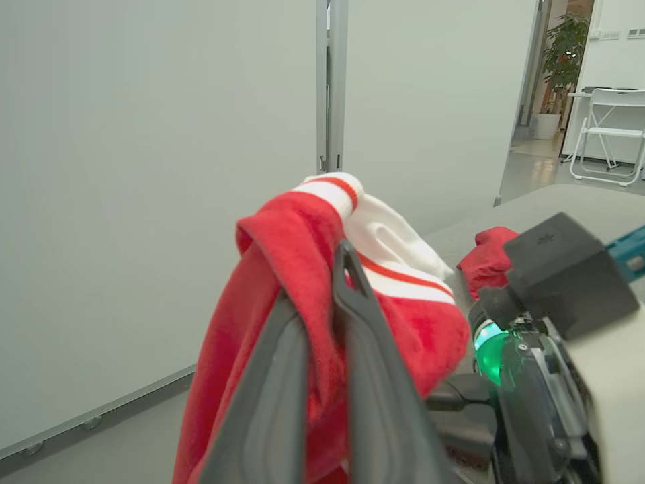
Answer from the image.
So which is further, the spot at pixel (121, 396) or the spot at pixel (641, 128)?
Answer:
spot at pixel (641, 128)
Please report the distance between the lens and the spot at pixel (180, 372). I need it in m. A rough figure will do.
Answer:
0.68
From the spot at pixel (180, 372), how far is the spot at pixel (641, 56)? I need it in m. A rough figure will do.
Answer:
3.78
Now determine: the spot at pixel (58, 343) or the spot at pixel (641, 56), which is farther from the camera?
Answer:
spot at pixel (641, 56)
